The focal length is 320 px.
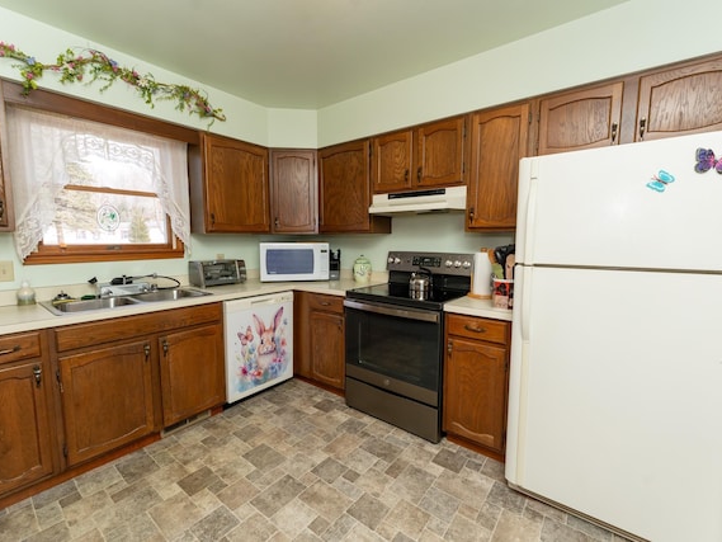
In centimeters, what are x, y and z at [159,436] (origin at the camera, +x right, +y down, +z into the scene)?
(-129, 105, 205)

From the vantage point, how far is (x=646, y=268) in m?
1.27

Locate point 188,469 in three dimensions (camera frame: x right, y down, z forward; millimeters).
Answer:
(-969, 1108, 1799)

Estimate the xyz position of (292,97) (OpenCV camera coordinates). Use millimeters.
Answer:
(-583, -1470, 2730)

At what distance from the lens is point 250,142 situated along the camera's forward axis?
9.19 ft

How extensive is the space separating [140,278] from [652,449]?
305 cm

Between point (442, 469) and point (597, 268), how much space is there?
1331 mm

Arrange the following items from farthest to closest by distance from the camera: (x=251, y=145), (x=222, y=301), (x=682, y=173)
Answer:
(x=251, y=145)
(x=222, y=301)
(x=682, y=173)

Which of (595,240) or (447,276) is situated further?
(447,276)

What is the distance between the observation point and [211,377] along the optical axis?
226cm

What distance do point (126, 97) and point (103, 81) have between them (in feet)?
0.42

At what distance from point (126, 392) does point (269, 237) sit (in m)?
1.85

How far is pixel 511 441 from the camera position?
163 cm

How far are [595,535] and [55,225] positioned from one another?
11.0 feet

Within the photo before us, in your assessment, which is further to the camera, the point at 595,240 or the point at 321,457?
the point at 321,457

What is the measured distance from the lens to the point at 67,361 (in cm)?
163

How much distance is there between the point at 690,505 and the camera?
125 centimetres

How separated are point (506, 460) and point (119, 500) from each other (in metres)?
1.93

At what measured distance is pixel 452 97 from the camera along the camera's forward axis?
2.21 meters

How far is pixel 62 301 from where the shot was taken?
6.45ft

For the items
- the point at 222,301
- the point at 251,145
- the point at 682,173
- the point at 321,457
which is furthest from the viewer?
the point at 251,145

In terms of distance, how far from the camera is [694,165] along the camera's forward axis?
1.18 meters
